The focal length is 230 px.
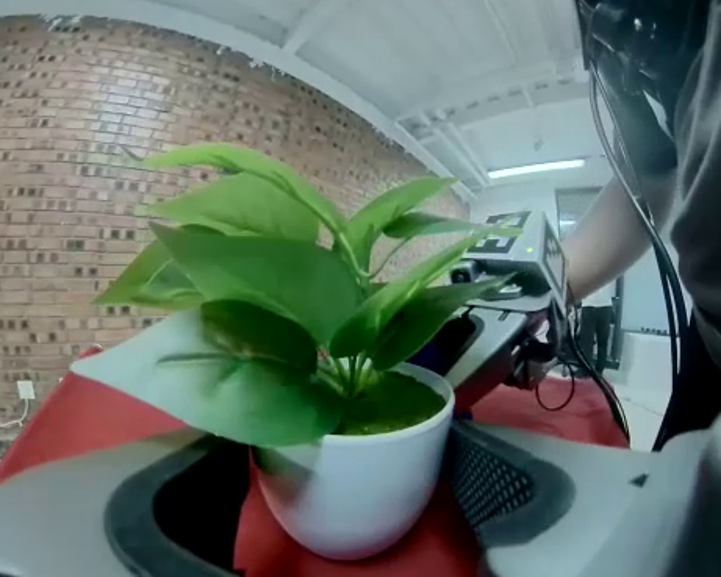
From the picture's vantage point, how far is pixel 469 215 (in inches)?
169.26

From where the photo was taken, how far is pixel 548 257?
0.178m

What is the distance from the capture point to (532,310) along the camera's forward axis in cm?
17.1

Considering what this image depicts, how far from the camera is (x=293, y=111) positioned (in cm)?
164.7

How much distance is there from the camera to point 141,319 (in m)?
0.990

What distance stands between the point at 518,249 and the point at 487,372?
0.363ft

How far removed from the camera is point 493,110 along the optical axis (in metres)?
2.275

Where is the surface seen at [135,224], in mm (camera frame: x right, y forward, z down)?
(-1200, 962, -365)

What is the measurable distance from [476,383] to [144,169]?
66.67 inches

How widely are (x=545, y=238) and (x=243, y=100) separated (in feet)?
6.600

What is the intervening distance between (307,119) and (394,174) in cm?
118.7

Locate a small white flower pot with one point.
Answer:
(358, 483)

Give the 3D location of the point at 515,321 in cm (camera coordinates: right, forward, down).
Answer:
(12.6, 17.4, 2.5)

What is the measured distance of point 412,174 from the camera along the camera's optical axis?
2.850 meters

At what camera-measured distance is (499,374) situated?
0.555 ft
